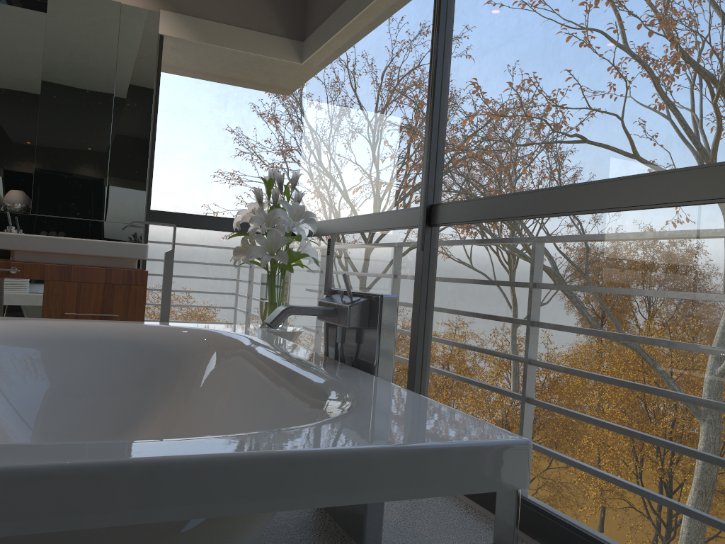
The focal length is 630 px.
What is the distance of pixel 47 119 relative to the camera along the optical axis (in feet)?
12.0

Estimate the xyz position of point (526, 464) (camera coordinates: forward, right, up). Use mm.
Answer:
(1068, 279, -338)

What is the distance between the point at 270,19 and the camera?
4.21 meters

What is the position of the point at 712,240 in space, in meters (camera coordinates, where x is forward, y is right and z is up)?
(2.64, 1.47, 0.11)

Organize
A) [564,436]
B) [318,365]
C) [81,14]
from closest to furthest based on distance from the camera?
[318,365] → [81,14] → [564,436]

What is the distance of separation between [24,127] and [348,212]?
2.49m

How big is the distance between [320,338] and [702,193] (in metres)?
6.33

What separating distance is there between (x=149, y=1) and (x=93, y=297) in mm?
1894

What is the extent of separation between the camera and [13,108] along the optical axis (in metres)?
3.79

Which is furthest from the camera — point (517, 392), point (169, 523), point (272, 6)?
point (517, 392)

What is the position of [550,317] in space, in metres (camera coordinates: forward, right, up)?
(3.13, 0.94, -0.26)

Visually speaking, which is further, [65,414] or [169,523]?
[65,414]

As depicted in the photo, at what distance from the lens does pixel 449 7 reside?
5956 mm

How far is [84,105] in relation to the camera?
3.73 m

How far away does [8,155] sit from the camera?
12.4 ft

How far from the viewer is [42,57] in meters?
3.84

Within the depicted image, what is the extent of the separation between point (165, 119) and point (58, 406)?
4.64 meters

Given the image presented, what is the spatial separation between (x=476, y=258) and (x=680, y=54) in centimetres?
805

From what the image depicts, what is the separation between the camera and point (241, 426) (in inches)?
74.8

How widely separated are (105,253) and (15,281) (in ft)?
1.49

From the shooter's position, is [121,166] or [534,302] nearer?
[121,166]

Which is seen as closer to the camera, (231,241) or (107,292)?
(107,292)

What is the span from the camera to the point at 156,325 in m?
2.56
